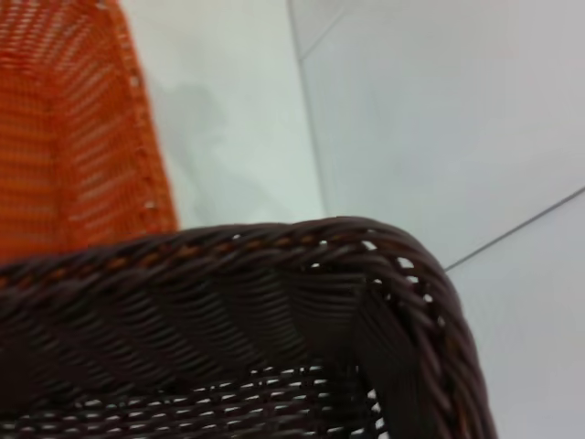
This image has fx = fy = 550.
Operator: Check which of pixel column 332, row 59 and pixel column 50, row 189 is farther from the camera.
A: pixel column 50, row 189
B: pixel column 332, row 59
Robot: B
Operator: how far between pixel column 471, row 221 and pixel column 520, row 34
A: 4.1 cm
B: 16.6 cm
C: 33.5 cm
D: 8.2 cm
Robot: B
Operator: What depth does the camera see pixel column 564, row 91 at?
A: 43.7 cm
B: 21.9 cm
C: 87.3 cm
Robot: A
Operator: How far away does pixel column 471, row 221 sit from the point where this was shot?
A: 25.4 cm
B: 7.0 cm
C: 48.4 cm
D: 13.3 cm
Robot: C
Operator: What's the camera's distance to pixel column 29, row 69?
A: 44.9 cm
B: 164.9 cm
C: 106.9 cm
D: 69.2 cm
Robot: A
